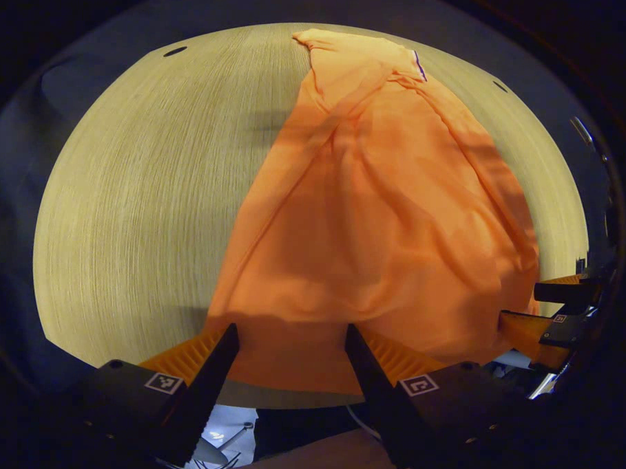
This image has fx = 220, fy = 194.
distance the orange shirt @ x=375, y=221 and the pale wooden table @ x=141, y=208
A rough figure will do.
About 0.19 m, straight-line.
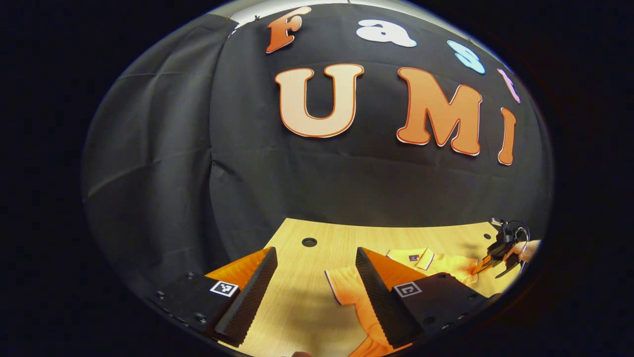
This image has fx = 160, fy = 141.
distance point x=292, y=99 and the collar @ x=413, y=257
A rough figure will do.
About 0.76 m, straight-line.
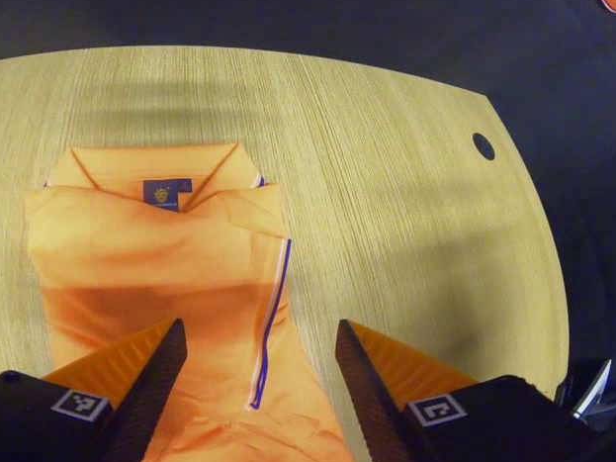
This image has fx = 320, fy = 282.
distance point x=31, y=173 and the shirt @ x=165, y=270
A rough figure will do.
About 0.17 m, straight-line.
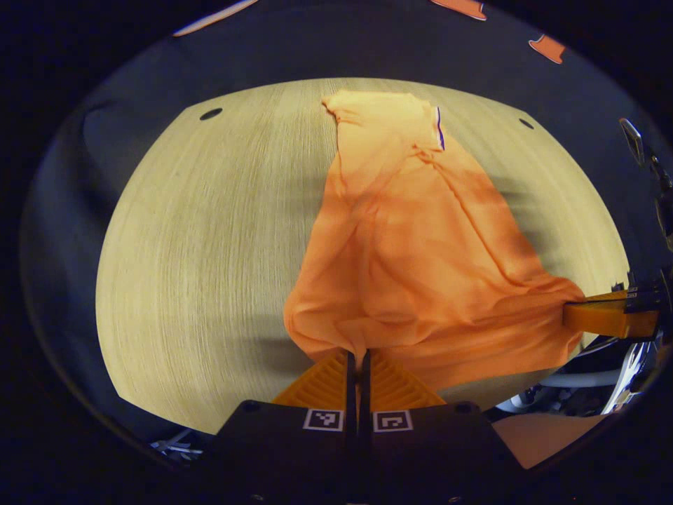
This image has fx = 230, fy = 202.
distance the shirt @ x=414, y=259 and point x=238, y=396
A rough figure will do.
About 0.23 m, straight-line.
